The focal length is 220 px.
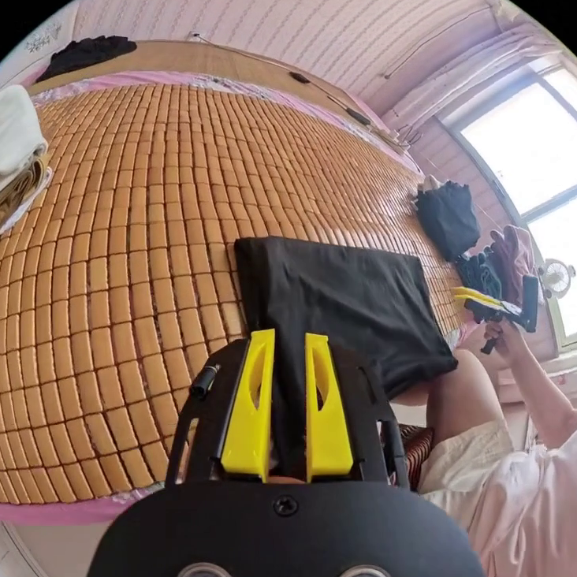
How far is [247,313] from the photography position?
300 mm

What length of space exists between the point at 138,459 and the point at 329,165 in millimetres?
793

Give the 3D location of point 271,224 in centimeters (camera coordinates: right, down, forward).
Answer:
(-3.1, -11.7, 40.1)

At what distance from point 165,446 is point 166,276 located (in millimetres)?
208

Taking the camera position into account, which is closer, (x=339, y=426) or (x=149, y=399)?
(x=339, y=426)

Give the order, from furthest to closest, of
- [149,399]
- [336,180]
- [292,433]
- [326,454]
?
[336,180] > [292,433] > [149,399] > [326,454]

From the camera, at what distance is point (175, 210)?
0.318 metres

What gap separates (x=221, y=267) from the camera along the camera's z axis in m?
0.313

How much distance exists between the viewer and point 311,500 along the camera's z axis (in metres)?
0.038

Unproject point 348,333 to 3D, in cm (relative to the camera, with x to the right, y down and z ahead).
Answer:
(10.3, 7.6, 36.8)

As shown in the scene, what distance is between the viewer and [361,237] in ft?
1.768

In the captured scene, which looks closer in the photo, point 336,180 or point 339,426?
point 339,426

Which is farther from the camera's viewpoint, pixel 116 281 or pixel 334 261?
pixel 334 261

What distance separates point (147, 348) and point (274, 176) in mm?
426

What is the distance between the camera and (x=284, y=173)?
498mm

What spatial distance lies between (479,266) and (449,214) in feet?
0.876

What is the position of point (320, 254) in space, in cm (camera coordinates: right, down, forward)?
(5.8, -6.4, 40.9)

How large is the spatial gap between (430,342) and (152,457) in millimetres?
628

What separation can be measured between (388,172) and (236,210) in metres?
0.879

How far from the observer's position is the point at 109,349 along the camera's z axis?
200mm

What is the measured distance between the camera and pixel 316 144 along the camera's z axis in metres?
0.665

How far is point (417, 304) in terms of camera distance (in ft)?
1.694

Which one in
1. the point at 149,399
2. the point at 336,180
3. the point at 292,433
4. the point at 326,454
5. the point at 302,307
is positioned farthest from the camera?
the point at 336,180
